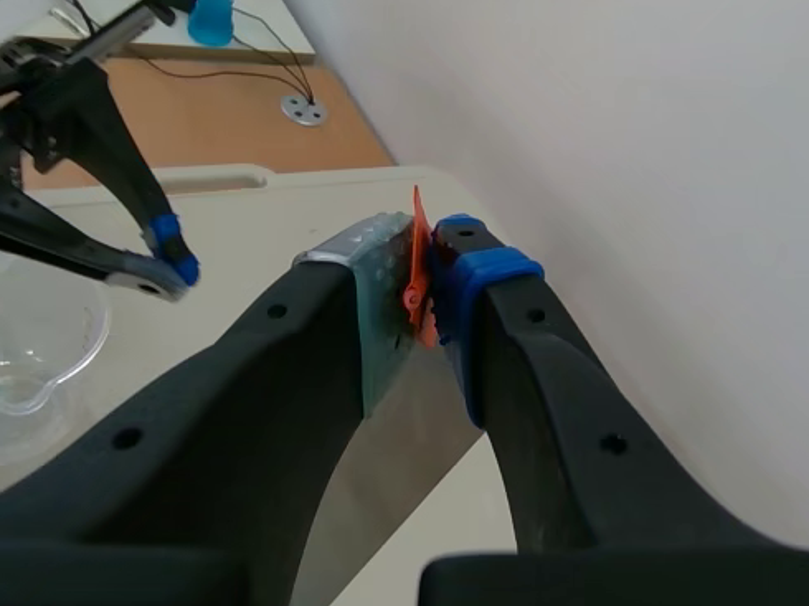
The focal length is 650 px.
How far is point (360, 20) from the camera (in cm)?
105.6
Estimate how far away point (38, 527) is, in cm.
5.2
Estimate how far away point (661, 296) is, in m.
0.701
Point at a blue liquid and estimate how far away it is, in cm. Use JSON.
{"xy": [212, 12], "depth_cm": 99.5}
